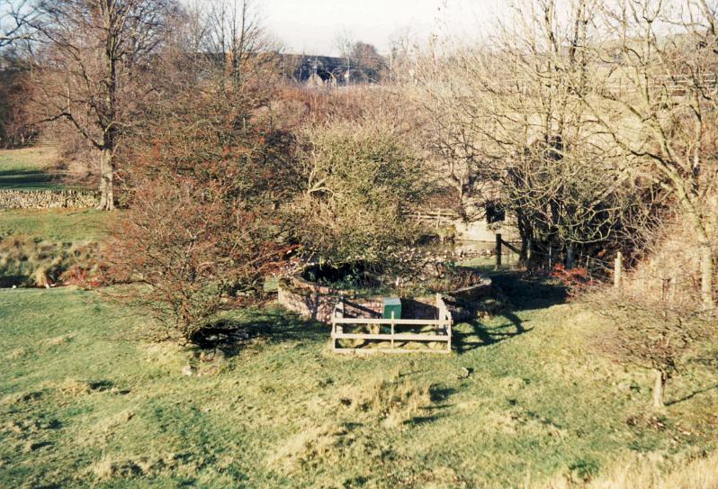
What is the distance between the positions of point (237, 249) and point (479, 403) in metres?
7.36

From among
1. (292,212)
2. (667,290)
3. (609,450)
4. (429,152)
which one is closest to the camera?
(609,450)

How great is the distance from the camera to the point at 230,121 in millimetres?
16857

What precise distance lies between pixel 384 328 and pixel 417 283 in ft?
7.73

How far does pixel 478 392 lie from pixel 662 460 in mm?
3499

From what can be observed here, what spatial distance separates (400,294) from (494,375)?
171 inches

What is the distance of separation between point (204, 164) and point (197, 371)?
6.28m

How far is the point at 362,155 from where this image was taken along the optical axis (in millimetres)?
19013

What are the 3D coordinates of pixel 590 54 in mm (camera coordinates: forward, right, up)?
(14652, 6054, 4961)

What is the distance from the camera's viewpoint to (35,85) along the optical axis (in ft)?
109

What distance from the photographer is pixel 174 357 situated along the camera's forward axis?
42.3 ft

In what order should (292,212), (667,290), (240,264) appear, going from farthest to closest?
(292,212), (240,264), (667,290)

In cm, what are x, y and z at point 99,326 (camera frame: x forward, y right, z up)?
(1584, -733, -231)

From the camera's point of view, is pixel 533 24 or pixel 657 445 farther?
pixel 533 24

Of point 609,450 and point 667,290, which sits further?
point 667,290

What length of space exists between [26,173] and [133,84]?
764 inches

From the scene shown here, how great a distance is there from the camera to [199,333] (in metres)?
13.8

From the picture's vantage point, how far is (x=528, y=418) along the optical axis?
374 inches

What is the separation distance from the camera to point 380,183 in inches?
776

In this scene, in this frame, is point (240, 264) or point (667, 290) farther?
point (240, 264)

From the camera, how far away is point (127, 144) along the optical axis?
1102 inches

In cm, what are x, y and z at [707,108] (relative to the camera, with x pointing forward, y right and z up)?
(1640, 1020, 397)

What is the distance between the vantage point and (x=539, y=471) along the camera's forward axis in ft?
25.8
